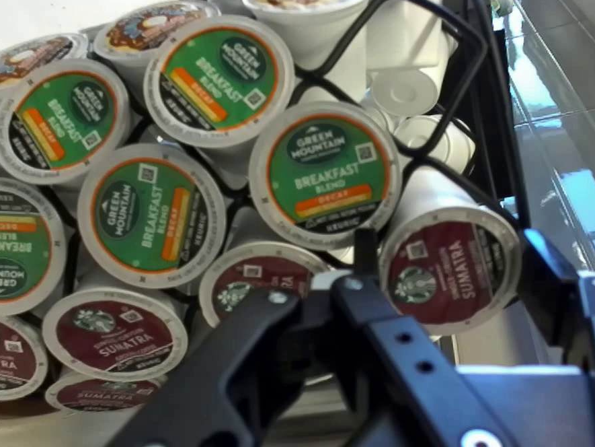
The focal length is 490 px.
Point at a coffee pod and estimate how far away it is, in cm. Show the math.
Position in the image: (451, 256)
Endpoints: (391, 222), (505, 304)
Apparent size = sqrt((505 - 391)^2 + (304 - 222)^2) = 140 px
True size ≈ 4.9 cm
Distance from the camera = focal length * true size / apparent size = 490 * 4.9 / 140 = 17.1 cm
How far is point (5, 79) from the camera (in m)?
0.194
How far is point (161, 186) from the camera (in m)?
0.167
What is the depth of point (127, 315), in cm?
18.1
